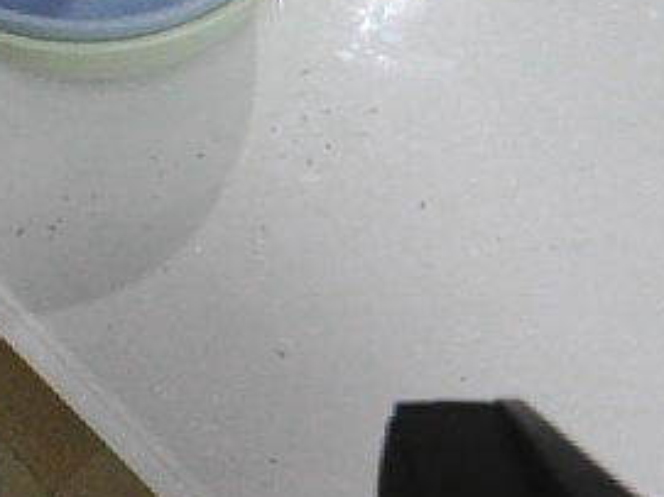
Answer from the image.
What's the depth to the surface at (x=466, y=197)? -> 14.2 inches
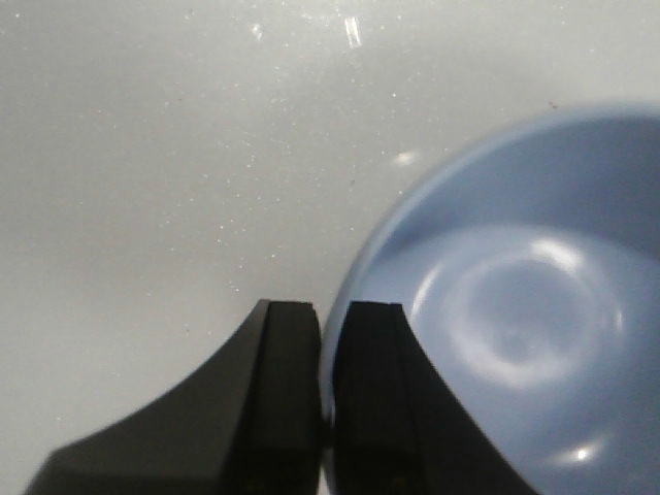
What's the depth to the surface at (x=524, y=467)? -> 6.3 inches
